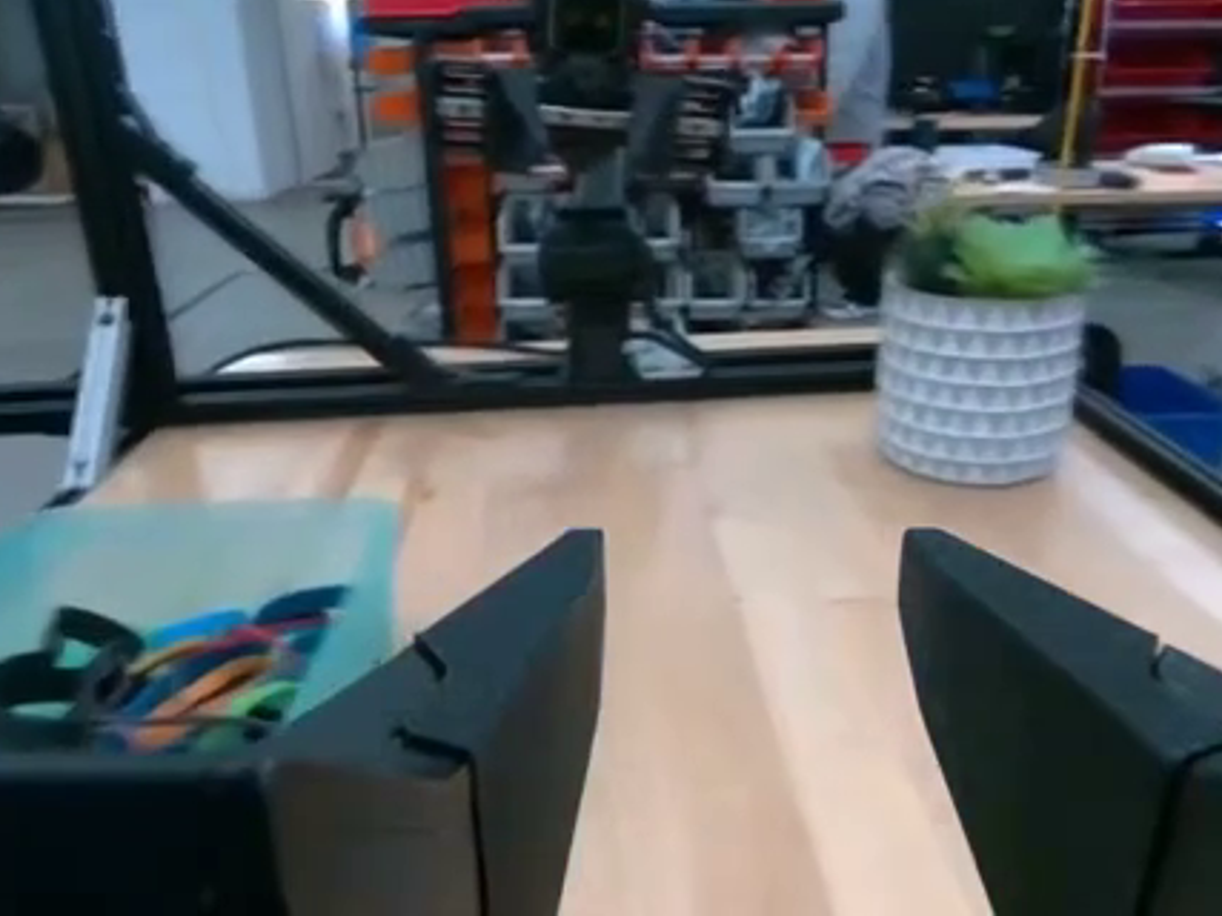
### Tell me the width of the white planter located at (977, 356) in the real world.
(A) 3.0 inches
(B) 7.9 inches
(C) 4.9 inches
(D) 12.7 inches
(C)

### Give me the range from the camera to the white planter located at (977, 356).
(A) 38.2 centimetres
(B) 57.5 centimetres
(B)

